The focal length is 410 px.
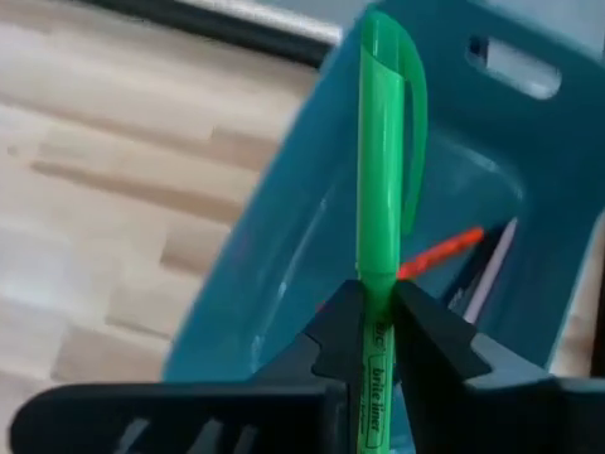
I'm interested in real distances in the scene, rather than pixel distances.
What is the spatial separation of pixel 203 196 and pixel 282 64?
12.7cm

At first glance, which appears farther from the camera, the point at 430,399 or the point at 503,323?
the point at 503,323

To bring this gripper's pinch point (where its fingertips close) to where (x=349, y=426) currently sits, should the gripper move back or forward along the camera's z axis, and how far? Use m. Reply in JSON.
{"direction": "back", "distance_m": 0.049}

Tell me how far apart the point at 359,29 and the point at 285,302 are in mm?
186

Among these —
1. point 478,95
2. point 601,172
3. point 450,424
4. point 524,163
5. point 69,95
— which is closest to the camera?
point 450,424

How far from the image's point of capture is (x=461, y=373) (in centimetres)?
5.9

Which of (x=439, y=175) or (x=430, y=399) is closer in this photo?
(x=430, y=399)

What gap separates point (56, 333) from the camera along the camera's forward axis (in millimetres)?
300

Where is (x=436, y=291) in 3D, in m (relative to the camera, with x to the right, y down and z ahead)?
(0.103, 0.050, 0.303)

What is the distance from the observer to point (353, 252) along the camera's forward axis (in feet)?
1.013

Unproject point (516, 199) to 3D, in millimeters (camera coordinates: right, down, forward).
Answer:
(174, -22, 317)

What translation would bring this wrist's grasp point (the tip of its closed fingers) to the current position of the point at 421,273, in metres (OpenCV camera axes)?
(0.070, 0.016, 0.197)

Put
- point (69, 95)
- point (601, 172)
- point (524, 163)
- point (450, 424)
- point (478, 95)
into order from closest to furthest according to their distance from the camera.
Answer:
point (450, 424)
point (601, 172)
point (478, 95)
point (524, 163)
point (69, 95)

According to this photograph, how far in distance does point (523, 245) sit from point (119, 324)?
1.004ft

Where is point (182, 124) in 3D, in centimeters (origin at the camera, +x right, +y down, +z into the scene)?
(-9.3, -8.1, 33.1)

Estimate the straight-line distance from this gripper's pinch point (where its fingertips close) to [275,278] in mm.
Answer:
193

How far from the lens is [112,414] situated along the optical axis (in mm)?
37

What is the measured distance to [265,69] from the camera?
1.119ft

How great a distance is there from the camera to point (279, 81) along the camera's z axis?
0.339 metres

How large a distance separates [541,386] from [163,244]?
0.988ft

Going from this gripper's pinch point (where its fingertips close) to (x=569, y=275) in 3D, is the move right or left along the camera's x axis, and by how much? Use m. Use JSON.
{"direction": "right", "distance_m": 0.144}

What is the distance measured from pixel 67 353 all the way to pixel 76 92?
197 mm

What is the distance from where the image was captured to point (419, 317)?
0.080 m

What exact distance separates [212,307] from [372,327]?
11.8 cm

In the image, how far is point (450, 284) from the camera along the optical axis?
0.996ft

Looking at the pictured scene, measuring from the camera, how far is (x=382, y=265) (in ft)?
0.328

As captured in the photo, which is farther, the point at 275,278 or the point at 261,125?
the point at 261,125
